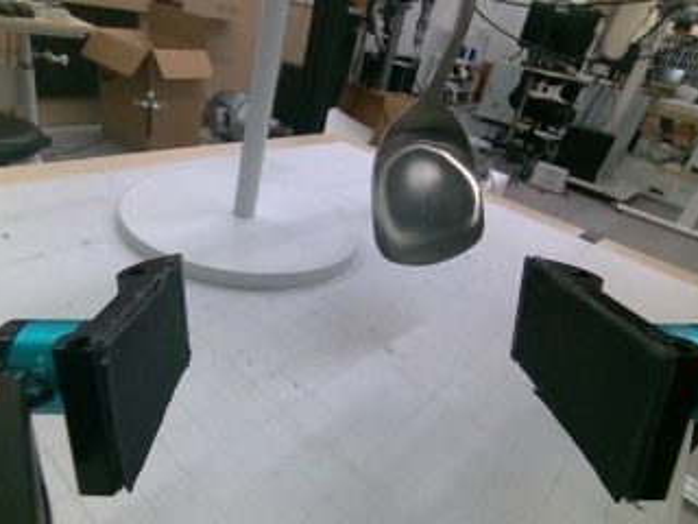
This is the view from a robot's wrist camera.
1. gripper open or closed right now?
The gripper is open, with a wide gap between the jaws.
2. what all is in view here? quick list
hanging metal utensil, white stand, gripper jaws, table, cardboard boxes, lab equipment
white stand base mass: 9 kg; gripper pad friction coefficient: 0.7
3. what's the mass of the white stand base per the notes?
The white stand base is listed at 9 kg.
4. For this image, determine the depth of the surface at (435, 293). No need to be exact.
15 inches.
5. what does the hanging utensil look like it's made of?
shiny metal, likely stainless steel
